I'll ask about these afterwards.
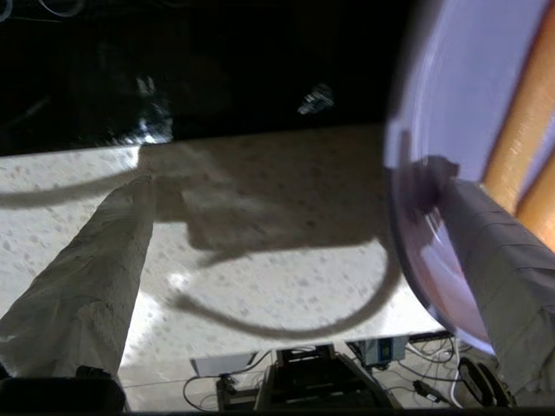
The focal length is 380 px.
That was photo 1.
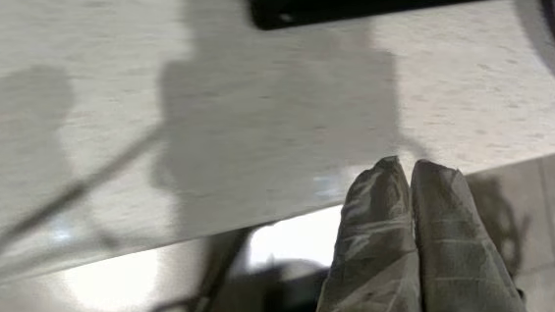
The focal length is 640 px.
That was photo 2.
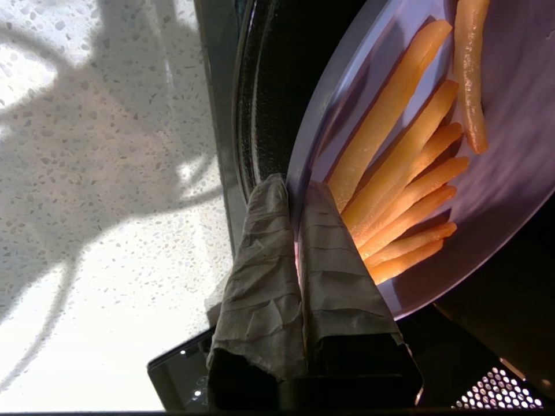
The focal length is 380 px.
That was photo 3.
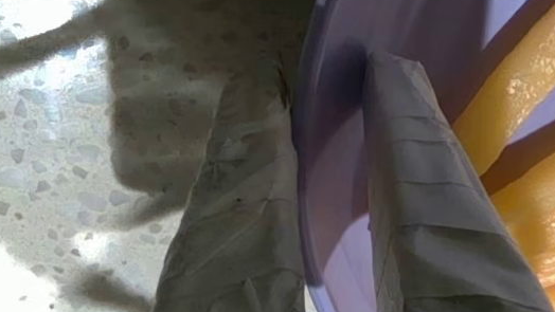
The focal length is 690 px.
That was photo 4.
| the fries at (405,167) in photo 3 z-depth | 6.6 in |
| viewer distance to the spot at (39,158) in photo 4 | 5.5 in |
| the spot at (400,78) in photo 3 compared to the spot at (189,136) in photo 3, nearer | The spot at (400,78) in photo 3 |
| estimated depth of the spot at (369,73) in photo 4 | 4.8 in |
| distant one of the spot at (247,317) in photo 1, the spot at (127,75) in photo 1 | The spot at (247,317) in photo 1 |
